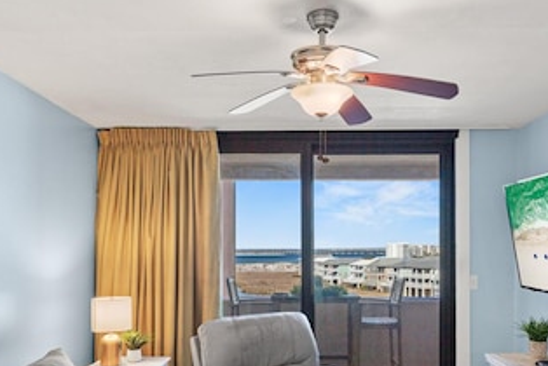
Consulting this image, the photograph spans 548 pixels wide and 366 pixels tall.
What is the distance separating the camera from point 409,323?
4.47m

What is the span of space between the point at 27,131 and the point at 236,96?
1.25 metres

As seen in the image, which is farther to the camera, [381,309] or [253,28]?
[381,309]

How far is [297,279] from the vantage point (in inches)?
166

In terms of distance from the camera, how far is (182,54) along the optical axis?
265 cm

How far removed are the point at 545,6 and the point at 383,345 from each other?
310 cm

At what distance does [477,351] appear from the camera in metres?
4.00

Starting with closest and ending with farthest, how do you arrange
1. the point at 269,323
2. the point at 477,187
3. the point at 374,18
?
the point at 374,18
the point at 269,323
the point at 477,187

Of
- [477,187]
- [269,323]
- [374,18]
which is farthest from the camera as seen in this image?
[477,187]

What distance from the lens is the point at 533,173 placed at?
390 cm

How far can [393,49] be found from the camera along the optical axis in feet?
8.49

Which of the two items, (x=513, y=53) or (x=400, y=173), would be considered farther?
(x=400, y=173)

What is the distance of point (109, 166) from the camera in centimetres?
416

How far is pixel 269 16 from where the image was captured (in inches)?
87.3

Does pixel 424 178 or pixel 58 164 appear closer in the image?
pixel 58 164

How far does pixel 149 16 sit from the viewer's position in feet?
7.29

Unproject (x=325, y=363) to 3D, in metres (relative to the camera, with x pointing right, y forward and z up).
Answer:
(0.44, 4.27, -1.54)

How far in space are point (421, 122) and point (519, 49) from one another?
4.65 ft

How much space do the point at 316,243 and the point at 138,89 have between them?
1874 mm

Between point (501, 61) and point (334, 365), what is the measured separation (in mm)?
2730

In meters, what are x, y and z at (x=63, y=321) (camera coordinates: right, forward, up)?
(-1.42, 3.46, -0.95)

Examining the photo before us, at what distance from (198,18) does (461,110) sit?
83.9 inches

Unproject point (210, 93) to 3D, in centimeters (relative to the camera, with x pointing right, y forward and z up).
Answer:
(-38, 326, 52)
